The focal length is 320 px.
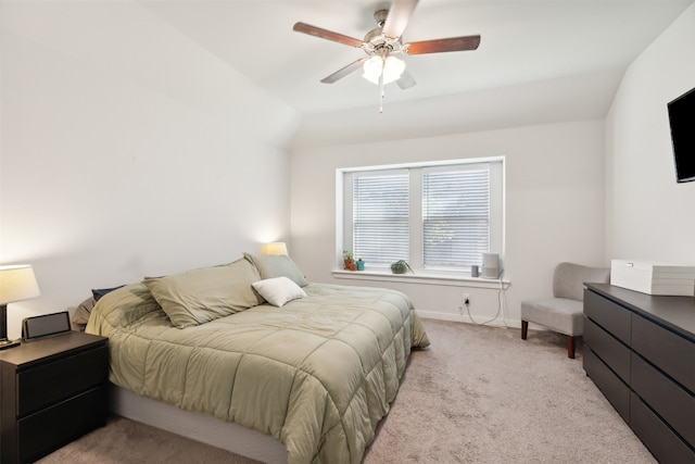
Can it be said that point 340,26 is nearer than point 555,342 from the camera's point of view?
Yes

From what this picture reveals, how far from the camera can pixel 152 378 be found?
6.02 ft

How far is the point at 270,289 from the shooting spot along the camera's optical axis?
8.85 ft

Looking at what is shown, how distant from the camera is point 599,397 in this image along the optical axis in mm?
2307

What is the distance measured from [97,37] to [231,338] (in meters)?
2.33

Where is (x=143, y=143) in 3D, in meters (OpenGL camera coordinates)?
(-1.78, 0.77, -2.81)

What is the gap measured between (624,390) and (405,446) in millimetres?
1404

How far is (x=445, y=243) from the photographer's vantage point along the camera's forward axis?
4.47 meters

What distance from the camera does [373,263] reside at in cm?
495

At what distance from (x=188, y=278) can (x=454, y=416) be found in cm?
208

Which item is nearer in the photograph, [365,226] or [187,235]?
[187,235]

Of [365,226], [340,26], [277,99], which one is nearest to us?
[340,26]

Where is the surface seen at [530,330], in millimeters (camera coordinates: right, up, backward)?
(2142, -1157, -3760)

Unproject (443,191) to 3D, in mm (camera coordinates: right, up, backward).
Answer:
(1336, 558, -4465)

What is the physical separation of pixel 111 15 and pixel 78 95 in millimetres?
610

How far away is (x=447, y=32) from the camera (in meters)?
2.50

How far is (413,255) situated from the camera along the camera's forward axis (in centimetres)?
462

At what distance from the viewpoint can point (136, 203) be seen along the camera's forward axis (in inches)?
108

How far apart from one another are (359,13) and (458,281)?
3168 millimetres

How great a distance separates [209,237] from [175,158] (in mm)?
877

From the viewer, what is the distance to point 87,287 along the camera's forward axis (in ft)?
7.86

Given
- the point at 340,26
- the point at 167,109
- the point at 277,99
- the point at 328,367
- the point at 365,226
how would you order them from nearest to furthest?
the point at 328,367 → the point at 340,26 → the point at 167,109 → the point at 277,99 → the point at 365,226

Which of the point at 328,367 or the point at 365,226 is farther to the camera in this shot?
the point at 365,226
